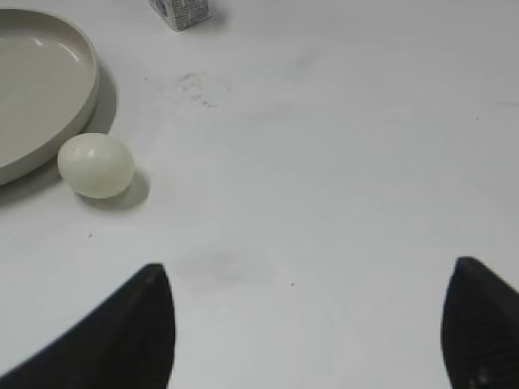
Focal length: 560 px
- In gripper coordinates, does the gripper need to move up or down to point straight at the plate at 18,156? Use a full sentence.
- In the gripper's frame, pointing straight at the plate at 18,156 requires the gripper to move down.
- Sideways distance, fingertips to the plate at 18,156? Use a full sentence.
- The arm's lateral step to align the jaws with the plate at 18,156 is 0.209 m to the left.
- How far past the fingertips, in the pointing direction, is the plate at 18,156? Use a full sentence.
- The approach-axis offset between the TCP and the plate at 18,156 is 0.293 m.
